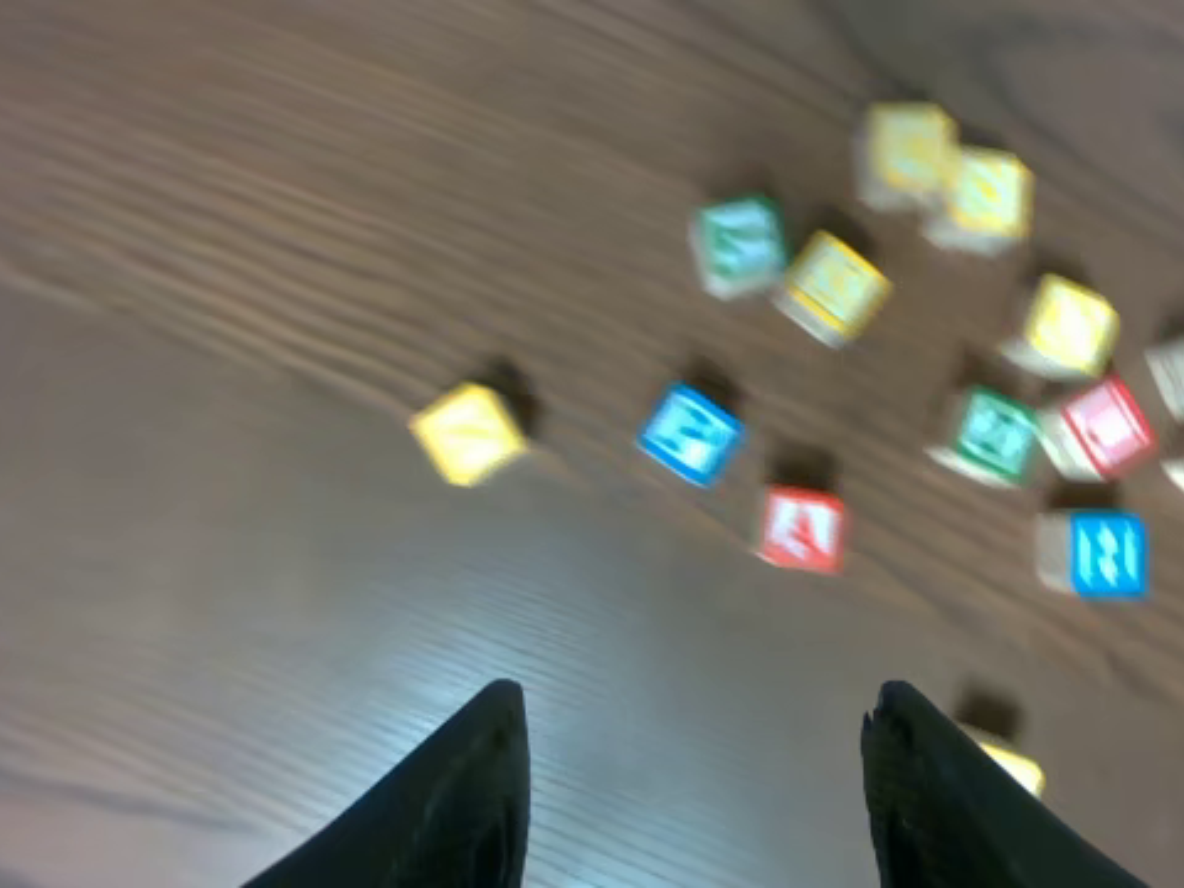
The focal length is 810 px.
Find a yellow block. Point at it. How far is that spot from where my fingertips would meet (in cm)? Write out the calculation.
Where the fingertips would meet: pixel (683, 728), depth: about 9.5 cm
Yellow block: pixel (469, 435), depth: about 31.4 cm
Forward = object depth - fingertip depth = 31.4 - 9.5 = 21.9 cm
Right of the fingertips: about -8.6 cm
Down from the fingertips: about -3.7 cm
Total distance = sqrt(forward^2 + right^2 + down^2) = sqrt(21.9^2 + (-8.6)^2 + (-3.7)^2) = 23.8 cm
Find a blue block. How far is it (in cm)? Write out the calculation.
Location: (1106, 531)
Edge pixels: (1108, 511), (1108, 598)
Size in the image = 598 - 511 = 87 px
True size: about 3.5 cm
Distance from the camera = focal length * true size / size in the image = 810 * 3.5 / 87 = 32.6 cm
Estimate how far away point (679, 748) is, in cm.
34.4
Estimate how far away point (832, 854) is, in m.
0.346
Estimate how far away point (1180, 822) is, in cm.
35.4
